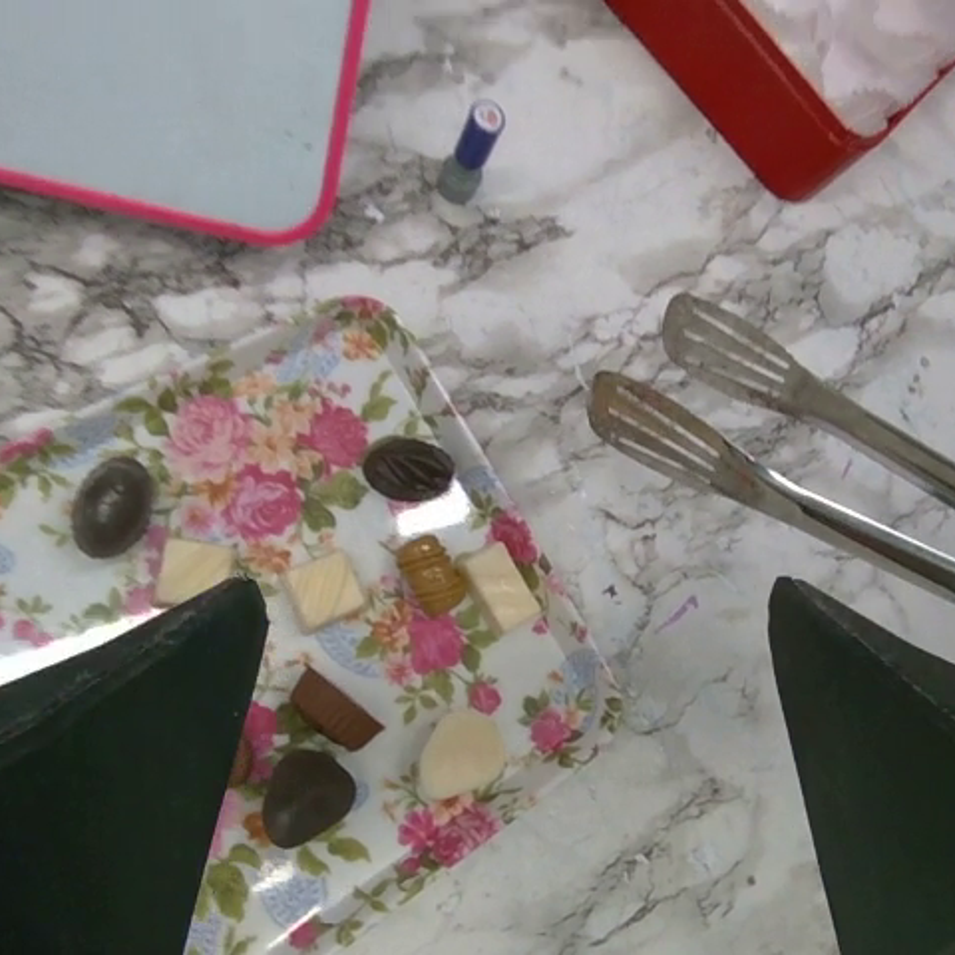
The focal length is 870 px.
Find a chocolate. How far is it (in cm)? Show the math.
Location: (309, 790)
Endpoints: (266, 830), (338, 765)
Size in pixels = √((338 − 266)² + (830 − 765)²) = 97 px
Actual size ≈ 3.2 cm
Depth = focal length × actual size ÷ size in pixels = 870 × 3.2 ÷ 97 = 28.7 cm
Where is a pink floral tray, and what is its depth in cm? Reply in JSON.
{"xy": [251, 428], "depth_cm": 34.0}
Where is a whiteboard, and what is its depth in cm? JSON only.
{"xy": [152, 108], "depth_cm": 29.5}
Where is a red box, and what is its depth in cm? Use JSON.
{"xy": [707, 40], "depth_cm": 41.1}
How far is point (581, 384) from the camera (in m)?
0.395
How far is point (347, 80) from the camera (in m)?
0.297
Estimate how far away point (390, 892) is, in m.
0.317
